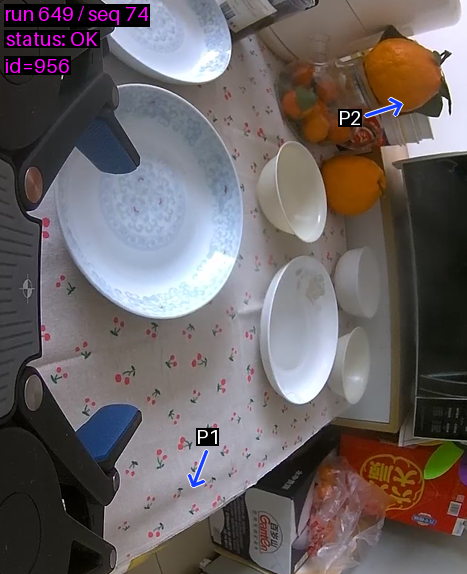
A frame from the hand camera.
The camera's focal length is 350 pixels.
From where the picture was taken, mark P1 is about 30 centimetres away.
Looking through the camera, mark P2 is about 37 centimetres away.
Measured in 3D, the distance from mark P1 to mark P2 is 49 centimetres.
